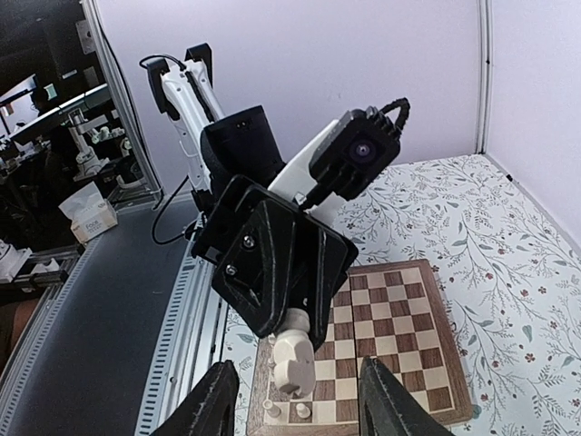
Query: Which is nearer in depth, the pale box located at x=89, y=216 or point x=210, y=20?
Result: That's point x=210, y=20.
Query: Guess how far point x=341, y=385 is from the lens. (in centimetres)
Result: I'd estimate 35.9 cm.
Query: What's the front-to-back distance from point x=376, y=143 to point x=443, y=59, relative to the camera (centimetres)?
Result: About 53.5 cm.
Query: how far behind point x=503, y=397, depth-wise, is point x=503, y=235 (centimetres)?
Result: Looks like 23.2 cm.
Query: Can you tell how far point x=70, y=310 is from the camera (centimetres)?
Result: Roughly 58.4 cm.
